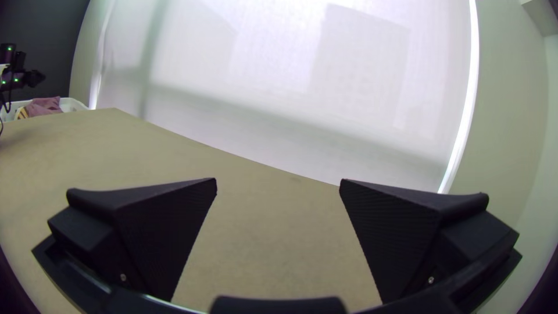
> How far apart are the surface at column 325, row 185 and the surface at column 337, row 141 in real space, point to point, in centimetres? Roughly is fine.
Just about 17 centimetres.
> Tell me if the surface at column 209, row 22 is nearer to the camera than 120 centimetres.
yes
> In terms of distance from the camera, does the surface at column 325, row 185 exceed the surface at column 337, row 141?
no
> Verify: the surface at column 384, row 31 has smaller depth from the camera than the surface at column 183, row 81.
yes
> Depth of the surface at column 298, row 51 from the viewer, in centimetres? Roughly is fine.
Roughly 60 centimetres.
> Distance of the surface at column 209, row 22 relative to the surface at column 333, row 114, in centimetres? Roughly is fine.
About 57 centimetres.
